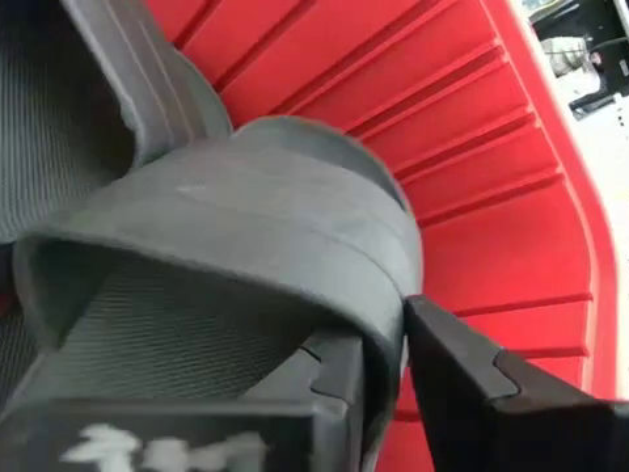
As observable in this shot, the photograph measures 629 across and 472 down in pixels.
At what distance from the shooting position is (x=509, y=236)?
0.21 metres

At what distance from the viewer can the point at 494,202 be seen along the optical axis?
210mm

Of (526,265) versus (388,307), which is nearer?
(388,307)

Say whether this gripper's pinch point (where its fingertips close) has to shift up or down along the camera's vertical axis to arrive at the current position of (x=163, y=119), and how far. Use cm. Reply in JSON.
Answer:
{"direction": "up", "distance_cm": 6.0}

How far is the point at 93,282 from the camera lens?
0.419 feet

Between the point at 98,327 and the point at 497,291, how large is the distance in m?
0.17

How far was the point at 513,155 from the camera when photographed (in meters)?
0.20

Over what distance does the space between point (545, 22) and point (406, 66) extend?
8.987 feet

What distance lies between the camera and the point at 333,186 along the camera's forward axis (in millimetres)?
117

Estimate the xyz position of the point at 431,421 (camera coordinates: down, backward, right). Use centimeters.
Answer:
(3.7, -8.3, 2.3)

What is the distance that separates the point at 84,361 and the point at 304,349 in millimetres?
81

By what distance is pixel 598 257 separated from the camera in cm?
18.3

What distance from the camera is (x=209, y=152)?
4.90 inches

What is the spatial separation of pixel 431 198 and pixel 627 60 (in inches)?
88.53

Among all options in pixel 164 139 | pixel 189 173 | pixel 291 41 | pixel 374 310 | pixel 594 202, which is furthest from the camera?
pixel 291 41

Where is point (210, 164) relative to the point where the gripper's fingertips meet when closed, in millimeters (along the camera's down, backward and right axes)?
(-38, -8, -46)

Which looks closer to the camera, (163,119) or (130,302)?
(130,302)

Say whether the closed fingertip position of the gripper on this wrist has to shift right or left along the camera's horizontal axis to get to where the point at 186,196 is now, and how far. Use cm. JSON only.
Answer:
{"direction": "left", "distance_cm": 4.8}

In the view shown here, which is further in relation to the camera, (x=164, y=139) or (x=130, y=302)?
(x=164, y=139)

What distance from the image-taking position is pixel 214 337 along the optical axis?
122 mm

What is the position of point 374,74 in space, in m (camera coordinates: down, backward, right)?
(-0.079, -0.206, 0.030)

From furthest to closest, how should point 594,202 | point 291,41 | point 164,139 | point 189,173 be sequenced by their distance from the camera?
point 291,41 > point 594,202 > point 164,139 > point 189,173

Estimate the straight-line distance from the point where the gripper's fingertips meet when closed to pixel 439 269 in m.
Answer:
0.13

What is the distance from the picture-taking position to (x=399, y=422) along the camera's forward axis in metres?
0.17

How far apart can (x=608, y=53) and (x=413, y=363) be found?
239.8 cm

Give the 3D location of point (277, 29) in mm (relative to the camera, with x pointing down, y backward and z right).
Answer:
(-105, -218, -19)

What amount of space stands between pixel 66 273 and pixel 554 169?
19.6 cm
